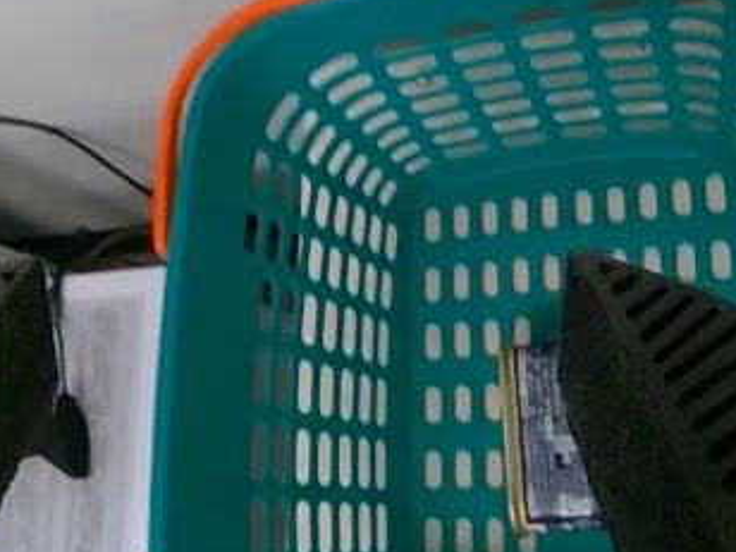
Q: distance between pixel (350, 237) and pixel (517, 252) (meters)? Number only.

0.101

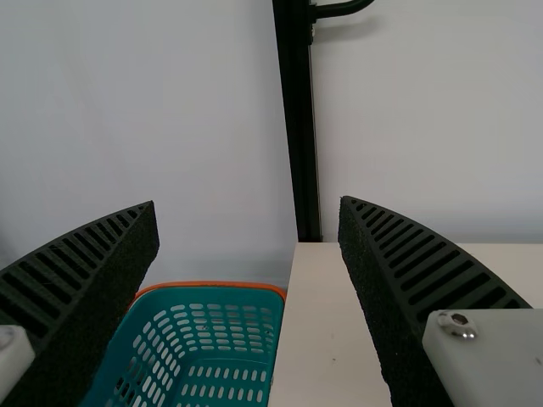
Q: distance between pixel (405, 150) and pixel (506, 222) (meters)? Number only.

0.230

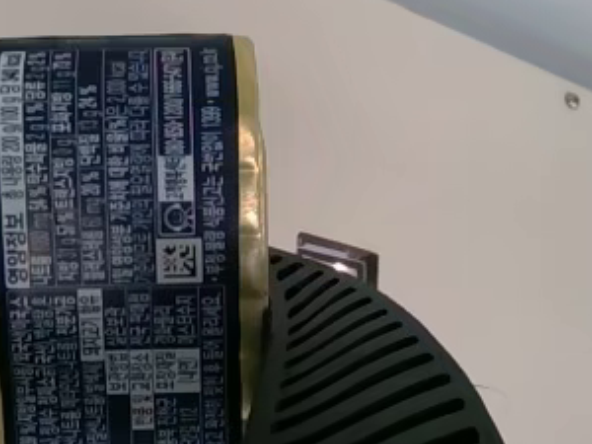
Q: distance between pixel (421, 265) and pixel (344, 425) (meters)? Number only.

0.448

